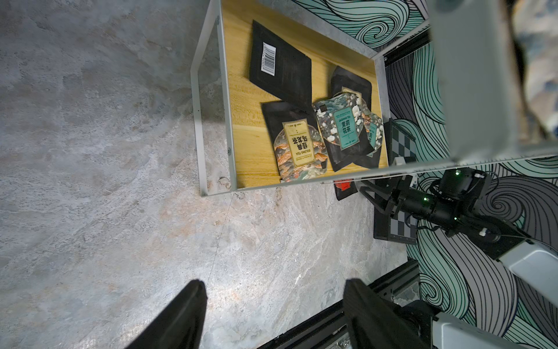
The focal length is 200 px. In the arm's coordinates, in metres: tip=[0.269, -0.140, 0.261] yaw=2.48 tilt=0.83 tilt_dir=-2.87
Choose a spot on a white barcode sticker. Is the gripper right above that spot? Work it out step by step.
White barcode sticker: pixel (268, 56)
Going straight down, the gripper lands at: (186, 237)
Gap right in the picture ≈ 0.044 m
Gap up in the picture ≈ 0.196 m
Picture right, in the arm's axes = (cos(yaw), sin(yaw)) = (cos(2.48), sin(2.48)) = (-0.789, 0.614)
Picture up, in the arm's axes = (-sin(yaw), cos(yaw)) = (-0.614, -0.789)
Move = gap right × picture right + gap up × picture up = 0.044 × (-0.789, 0.614) + 0.196 × (-0.614, -0.789) = (-0.155, -0.128) m
New position = tip + move = (0.269, -0.140) + (-0.155, -0.128) = (0.114, -0.268) m
Distance to move = √((-0.155)² + (-0.128)²) = 0.201 m
Lined up (within 0.02 m)? 0.201 ≥ 0.02, so no
